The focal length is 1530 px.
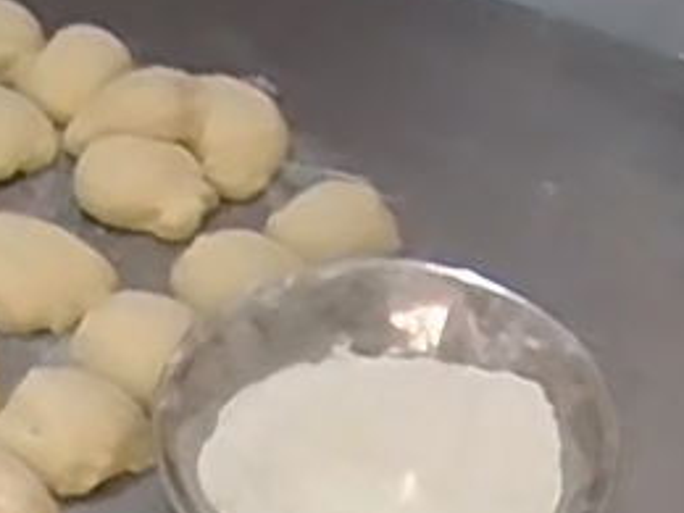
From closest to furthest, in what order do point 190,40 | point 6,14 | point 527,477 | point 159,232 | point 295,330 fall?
point 527,477
point 295,330
point 159,232
point 6,14
point 190,40

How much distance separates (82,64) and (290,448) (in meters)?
0.294

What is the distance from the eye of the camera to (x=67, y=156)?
0.827 meters

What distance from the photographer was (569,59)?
90.7 cm

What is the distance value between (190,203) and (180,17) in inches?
9.64

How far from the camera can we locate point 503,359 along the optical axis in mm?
697

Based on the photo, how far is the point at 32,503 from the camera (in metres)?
0.633

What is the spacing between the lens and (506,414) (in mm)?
676

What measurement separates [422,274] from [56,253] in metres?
0.182

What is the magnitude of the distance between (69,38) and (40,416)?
28.0cm

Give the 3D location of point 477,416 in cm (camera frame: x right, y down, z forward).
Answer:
(6.0, 7.1, 67.9)

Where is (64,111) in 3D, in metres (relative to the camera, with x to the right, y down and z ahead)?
(-0.154, -0.080, 0.844)

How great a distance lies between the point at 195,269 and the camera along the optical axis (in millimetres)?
741

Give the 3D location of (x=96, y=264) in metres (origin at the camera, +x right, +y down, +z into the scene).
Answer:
(-0.122, 0.004, 0.755)

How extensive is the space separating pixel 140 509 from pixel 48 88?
298 mm

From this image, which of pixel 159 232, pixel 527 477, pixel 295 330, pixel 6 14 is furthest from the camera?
pixel 6 14

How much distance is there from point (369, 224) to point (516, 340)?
0.113m

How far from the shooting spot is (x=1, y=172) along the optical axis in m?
0.815

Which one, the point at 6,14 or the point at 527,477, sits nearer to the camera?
the point at 527,477

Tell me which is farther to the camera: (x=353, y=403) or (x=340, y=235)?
(x=340, y=235)

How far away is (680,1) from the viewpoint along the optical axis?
1.096 meters

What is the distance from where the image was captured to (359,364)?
70.8 centimetres
